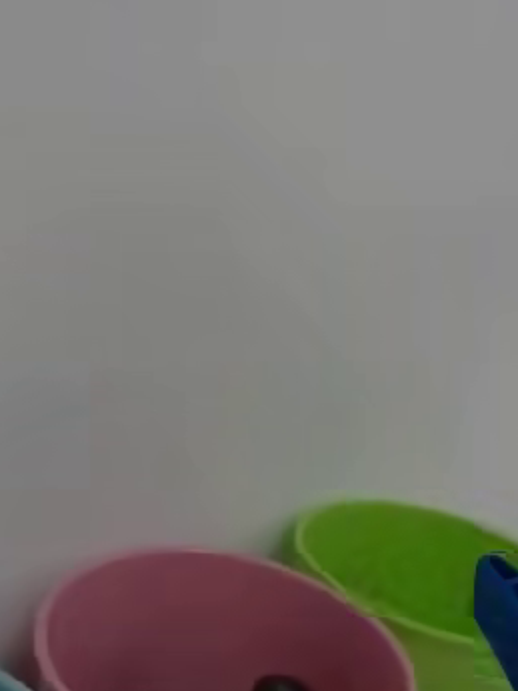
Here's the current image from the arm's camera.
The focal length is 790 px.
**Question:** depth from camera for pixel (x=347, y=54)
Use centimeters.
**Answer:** Its depth is about 42.0 cm.

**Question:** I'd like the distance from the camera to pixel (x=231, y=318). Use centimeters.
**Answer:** 41.1 cm from the camera.

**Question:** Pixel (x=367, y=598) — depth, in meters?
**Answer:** 0.535 m or so.

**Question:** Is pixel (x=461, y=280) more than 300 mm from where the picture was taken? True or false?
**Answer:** true

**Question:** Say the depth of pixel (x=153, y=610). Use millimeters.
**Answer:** Around 407 mm.

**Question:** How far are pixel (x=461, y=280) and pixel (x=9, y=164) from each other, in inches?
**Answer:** Around 13.2 in, point to point.

